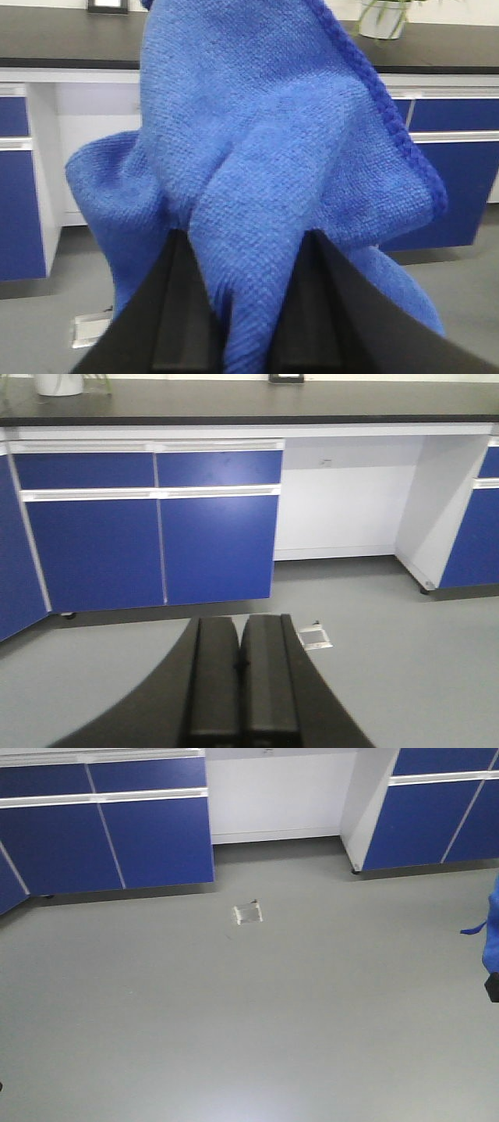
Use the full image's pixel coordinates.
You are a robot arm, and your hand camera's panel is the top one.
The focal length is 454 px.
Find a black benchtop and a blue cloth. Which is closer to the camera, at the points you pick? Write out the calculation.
Black benchtop: pixel (26, 33), depth ~ 133.9 cm
Blue cloth: pixel (263, 147), depth ~ 11.4 cm
Compare the depths: 11.4 < 133.9
Closer to the camera: blue cloth
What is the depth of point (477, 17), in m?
2.072
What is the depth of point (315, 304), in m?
0.088
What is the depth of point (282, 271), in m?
0.093
